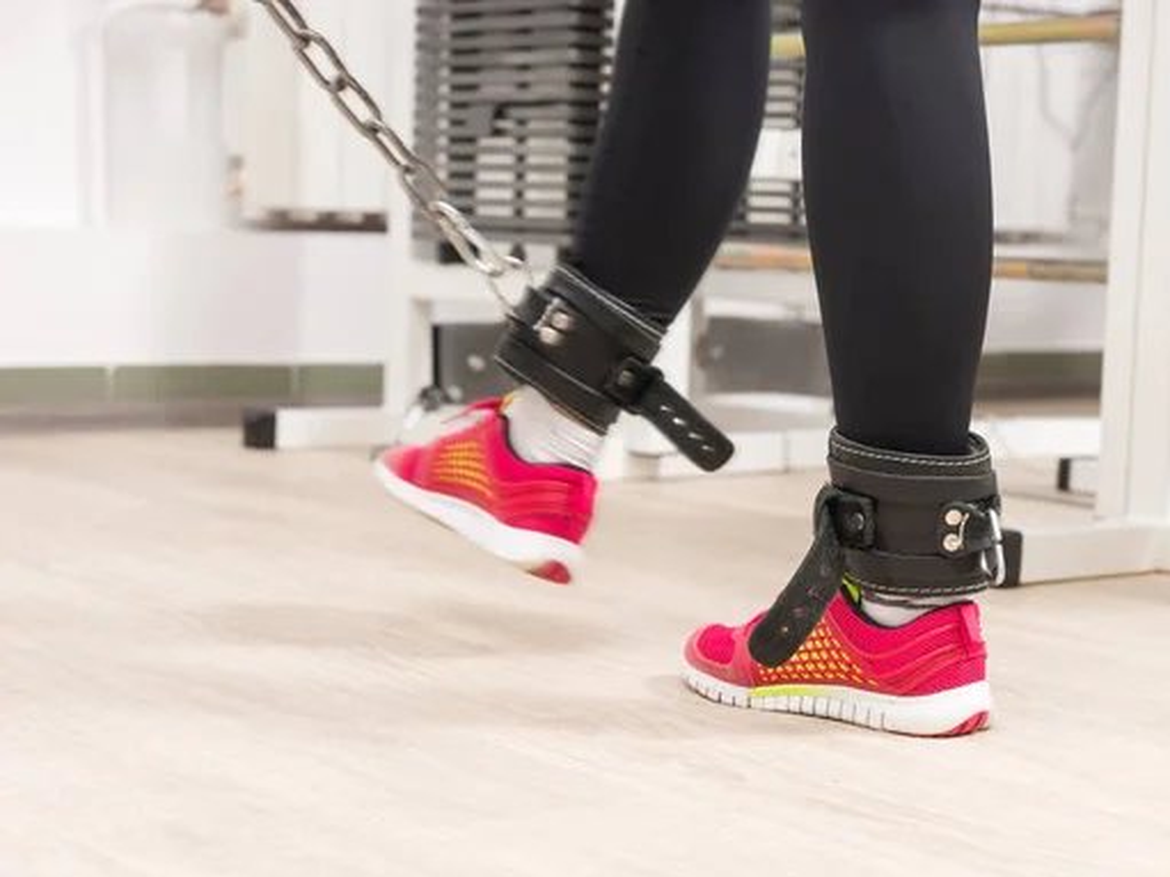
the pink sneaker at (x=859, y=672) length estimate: 0.24 meters
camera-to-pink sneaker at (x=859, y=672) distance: 2.50 meters
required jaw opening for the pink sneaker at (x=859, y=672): 0.10 meters
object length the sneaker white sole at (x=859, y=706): 0.24 meters
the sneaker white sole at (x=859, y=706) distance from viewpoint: 2.51 meters
